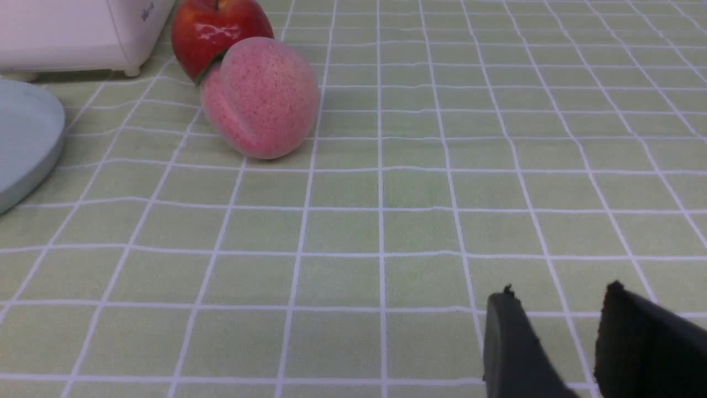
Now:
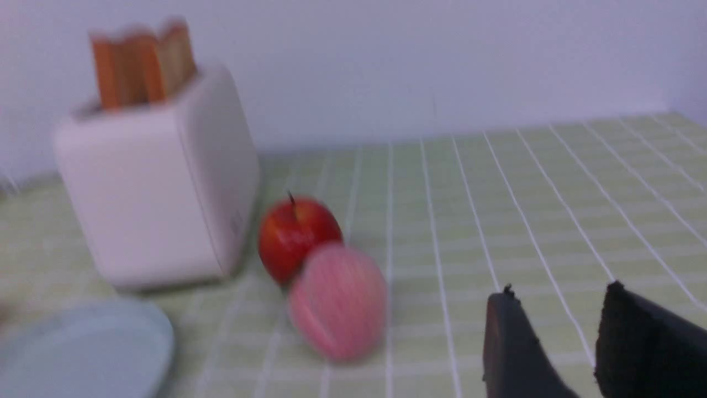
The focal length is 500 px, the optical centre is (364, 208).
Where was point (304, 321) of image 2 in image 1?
[219, 111]
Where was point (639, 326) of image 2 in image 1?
on the gripper
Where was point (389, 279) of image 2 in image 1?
[323, 90]
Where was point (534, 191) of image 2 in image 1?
[492, 21]
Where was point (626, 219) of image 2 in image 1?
[582, 57]
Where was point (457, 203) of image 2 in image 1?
[408, 23]
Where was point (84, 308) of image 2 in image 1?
out of view
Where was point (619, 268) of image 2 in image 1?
[566, 101]
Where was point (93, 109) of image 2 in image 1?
out of view
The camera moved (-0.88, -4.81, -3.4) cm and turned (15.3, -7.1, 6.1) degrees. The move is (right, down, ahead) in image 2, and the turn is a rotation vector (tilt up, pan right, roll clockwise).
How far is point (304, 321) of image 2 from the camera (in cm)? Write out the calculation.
In image 1: (219, 111)
Lens distortion: small
Corrected for the turn = (219, 111) rotated by (-15.3, 7.1, -6.1) degrees = (284, 259)
Shift in y = 259 - 321 = -62 px
Pixels from centre = 259 - 208 = 51 px
Depth = (focal length * move down - pixels from centre * move ahead) / shift = (500 * (-4.81) - 51 * (-3.4)) / (-62) = (-2405 - (-173.4)) / (-62) = -2231.6 / (-62) = 36.0 cm
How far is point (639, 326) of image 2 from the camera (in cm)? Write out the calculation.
In image 1: it moves with the camera, so can't triangulate
Estimated depth: about 9.3 cm
